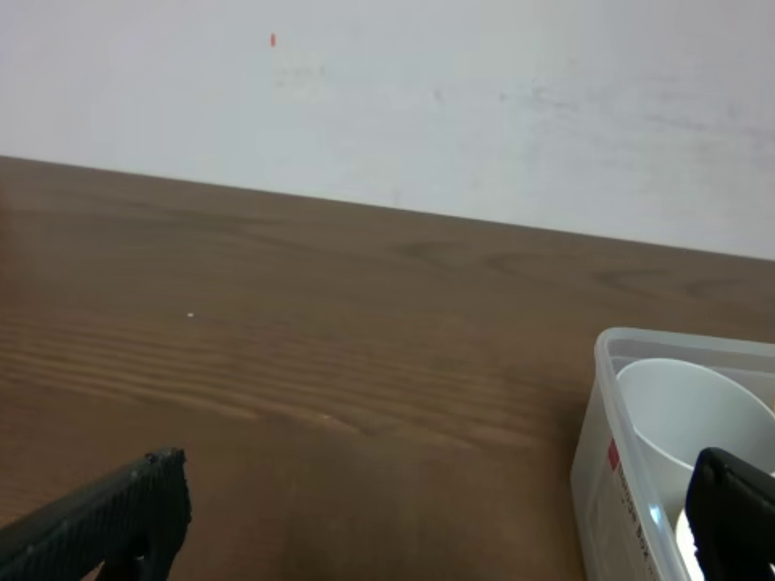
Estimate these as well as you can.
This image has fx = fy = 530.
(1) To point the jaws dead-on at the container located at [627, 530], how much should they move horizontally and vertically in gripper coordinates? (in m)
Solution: Right 0.074m, then down 0.094m.
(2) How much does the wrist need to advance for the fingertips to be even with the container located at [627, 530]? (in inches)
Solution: 2.6in.
